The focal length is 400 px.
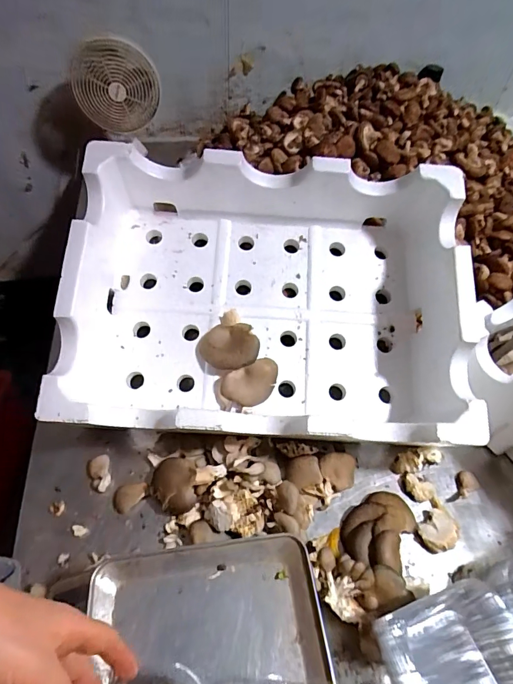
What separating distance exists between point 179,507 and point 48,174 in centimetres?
112.3

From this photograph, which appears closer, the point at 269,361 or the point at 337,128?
the point at 269,361

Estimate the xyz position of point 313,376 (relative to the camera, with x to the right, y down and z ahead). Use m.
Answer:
(0.095, 0.057, 0.673)

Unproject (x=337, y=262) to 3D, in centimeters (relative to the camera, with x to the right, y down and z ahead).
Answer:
(14.7, -14.3, 73.0)

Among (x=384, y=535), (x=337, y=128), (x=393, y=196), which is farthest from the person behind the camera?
(x=337, y=128)

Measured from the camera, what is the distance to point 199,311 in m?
0.695

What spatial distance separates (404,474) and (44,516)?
531 millimetres

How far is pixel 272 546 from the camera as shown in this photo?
0.459 m

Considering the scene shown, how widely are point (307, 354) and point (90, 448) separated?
1.242ft

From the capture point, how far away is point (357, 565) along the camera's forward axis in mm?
495

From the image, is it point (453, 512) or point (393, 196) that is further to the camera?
point (393, 196)

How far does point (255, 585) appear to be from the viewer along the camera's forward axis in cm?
44.4

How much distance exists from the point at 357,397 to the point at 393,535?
21.2cm

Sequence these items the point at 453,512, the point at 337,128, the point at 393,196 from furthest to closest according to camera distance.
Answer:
the point at 337,128
the point at 393,196
the point at 453,512

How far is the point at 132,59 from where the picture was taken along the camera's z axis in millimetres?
934

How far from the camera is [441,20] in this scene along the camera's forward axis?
1083mm

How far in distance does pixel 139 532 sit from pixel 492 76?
1.557m

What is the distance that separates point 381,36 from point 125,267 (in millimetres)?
1014

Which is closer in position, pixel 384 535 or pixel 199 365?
pixel 384 535

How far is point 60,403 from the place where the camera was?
0.513 metres

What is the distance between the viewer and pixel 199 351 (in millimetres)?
666

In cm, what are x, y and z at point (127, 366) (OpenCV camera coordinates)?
(-21.1, 4.0, 66.4)

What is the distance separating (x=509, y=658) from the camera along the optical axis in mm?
463
